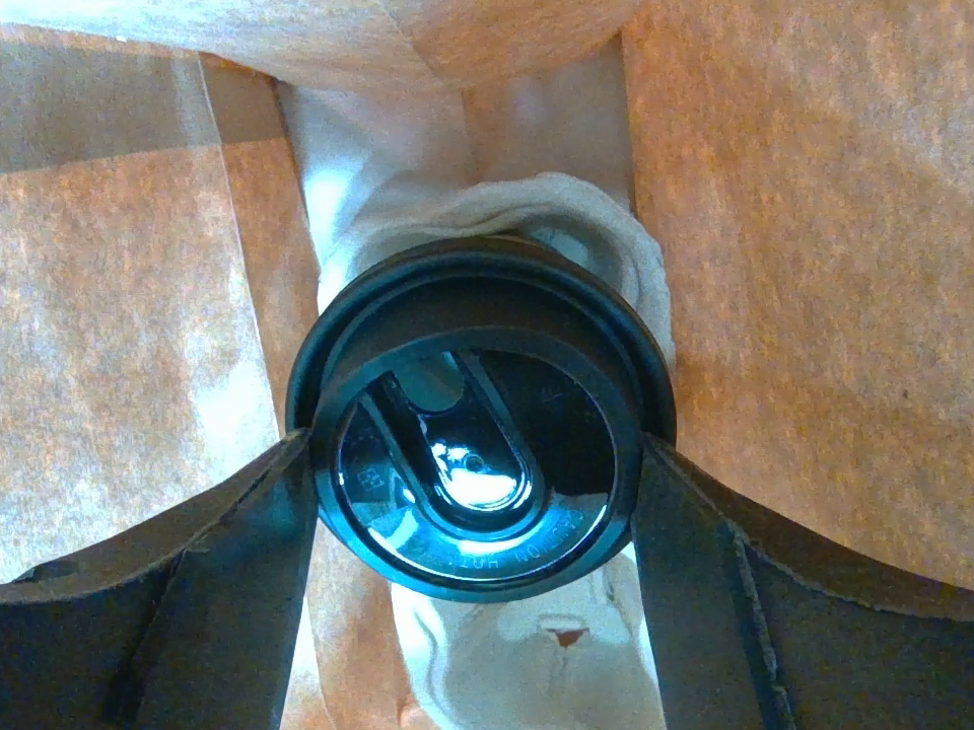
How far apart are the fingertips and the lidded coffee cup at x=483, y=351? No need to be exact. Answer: 3 cm.
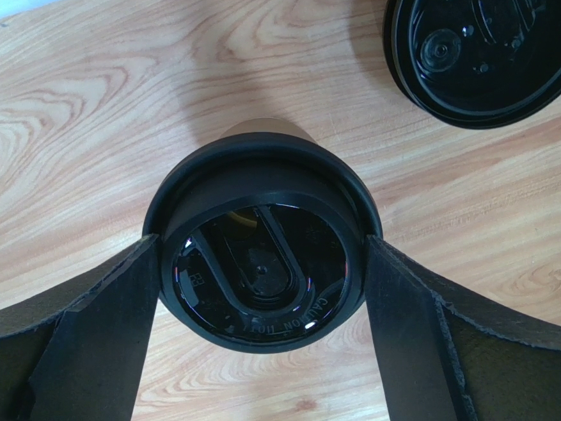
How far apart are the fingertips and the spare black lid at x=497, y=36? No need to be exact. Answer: 15 cm.
